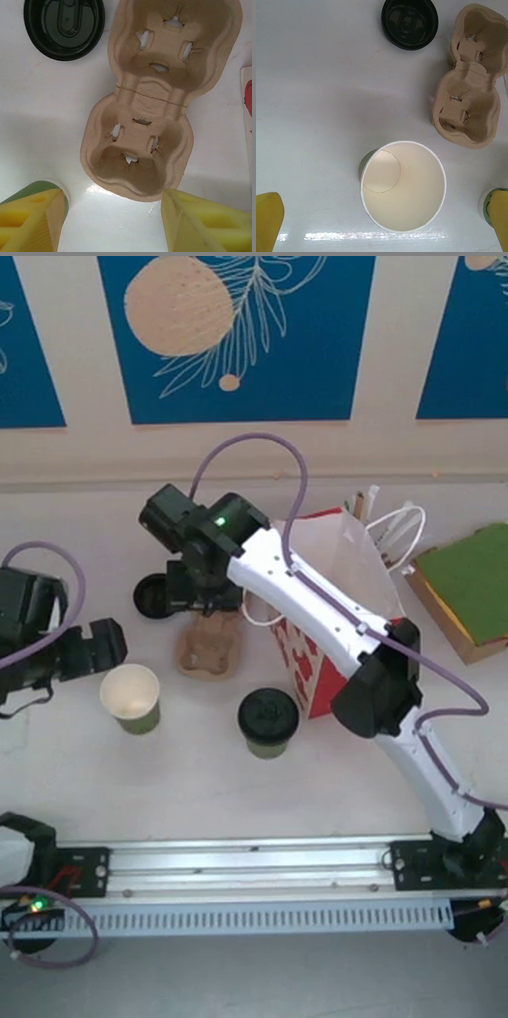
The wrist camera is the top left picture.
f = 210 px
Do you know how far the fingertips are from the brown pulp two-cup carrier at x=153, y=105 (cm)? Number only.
12.2

